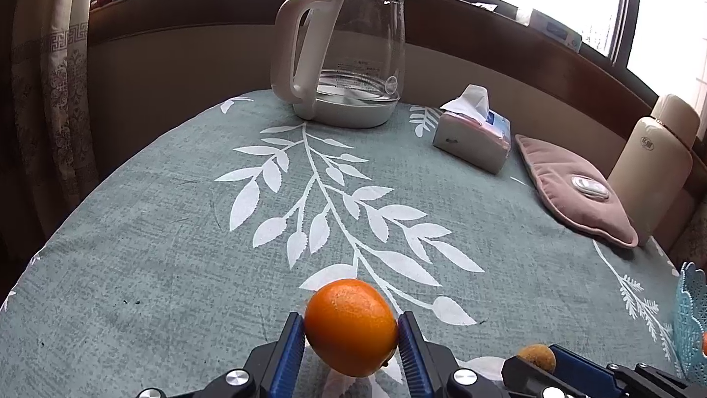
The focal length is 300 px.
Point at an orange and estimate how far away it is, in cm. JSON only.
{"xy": [349, 323], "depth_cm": 10.7}
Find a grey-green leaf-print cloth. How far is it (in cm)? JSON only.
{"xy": [186, 261], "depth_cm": 15.7}
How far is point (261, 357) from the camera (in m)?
0.090
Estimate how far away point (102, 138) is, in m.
0.596
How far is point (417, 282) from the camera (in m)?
0.183
